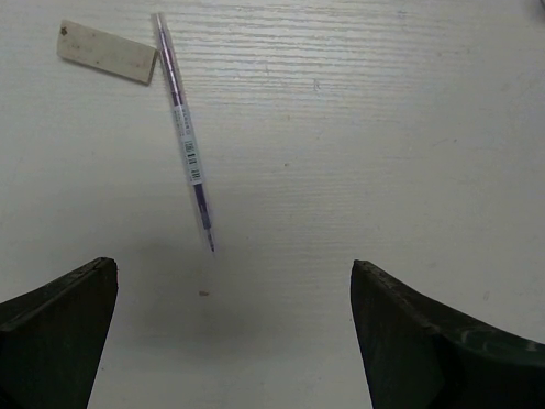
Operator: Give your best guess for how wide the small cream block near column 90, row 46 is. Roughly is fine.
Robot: 2 cm
